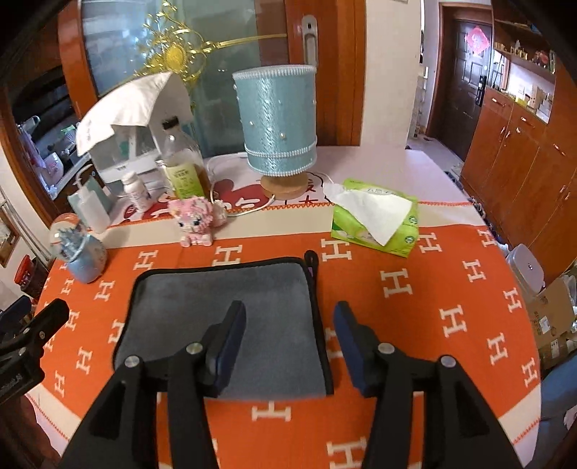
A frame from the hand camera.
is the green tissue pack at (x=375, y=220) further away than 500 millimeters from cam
nope
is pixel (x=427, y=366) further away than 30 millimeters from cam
yep
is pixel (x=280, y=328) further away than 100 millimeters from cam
yep
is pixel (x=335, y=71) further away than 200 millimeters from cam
yep
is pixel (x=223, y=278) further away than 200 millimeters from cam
yep
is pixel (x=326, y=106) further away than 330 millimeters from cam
yep
